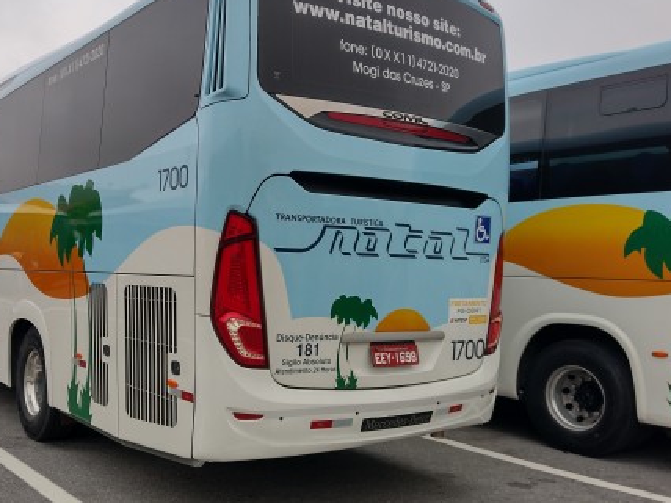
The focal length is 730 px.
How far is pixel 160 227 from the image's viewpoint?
4.24 metres

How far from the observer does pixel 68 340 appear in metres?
5.34

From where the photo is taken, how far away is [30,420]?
20.1 ft

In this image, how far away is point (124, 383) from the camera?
4572 mm

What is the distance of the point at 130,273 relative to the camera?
4.53m

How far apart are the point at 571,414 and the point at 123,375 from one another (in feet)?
12.9

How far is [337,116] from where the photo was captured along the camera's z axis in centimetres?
424

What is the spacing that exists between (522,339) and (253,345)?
350 centimetres

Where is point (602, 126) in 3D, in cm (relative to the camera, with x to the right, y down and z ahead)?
(224, -106, 637)

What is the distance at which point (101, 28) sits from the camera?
5495 millimetres

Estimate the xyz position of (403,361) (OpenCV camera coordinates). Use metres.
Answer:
(0.41, 0.67, 4.53)

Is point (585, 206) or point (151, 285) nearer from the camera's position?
point (151, 285)

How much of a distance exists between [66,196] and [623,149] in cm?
447

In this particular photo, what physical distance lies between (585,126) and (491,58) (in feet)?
5.21

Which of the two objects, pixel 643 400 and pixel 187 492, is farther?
pixel 643 400

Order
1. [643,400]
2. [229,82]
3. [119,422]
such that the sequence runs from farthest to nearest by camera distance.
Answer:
[643,400], [119,422], [229,82]

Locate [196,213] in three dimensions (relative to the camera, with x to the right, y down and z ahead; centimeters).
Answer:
(-76, -21, 394)

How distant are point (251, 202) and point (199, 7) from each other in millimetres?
1294

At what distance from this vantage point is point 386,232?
443 cm

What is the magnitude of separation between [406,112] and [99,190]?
7.09ft

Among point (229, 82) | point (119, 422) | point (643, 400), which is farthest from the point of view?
point (643, 400)

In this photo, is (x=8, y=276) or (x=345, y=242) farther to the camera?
(x=8, y=276)

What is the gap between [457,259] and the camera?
16.0 feet
